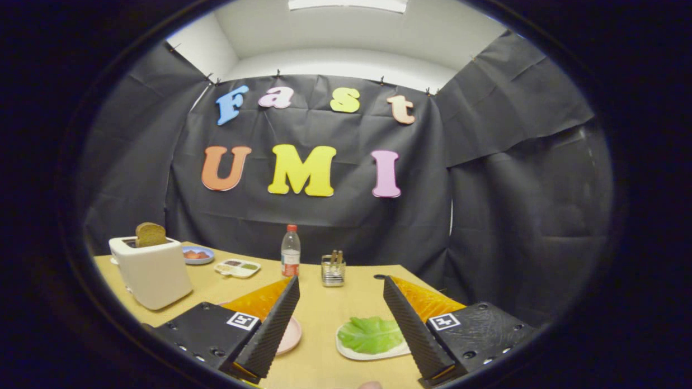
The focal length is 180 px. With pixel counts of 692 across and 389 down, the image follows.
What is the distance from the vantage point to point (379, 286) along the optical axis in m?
0.509

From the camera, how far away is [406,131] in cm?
106.1

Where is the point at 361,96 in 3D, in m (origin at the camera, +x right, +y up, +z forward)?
(0.101, 0.776, 1.070)

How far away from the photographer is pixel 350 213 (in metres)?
0.948

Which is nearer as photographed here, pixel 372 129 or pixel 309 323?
pixel 309 323

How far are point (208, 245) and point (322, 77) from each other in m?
1.479

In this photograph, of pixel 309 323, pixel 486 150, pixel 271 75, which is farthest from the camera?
pixel 271 75

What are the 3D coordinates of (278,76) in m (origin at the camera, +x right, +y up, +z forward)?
(-0.521, 1.036, 0.999)

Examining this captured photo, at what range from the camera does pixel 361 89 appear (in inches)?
42.53

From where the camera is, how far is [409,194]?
101.4 centimetres

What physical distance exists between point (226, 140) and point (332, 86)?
0.814 m

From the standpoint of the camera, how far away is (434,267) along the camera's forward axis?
0.925 m

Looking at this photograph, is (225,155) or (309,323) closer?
(309,323)

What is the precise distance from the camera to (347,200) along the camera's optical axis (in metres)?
0.957

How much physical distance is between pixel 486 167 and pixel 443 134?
487 mm

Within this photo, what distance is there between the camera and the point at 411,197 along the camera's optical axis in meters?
1.011

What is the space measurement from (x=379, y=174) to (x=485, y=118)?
2.462ft
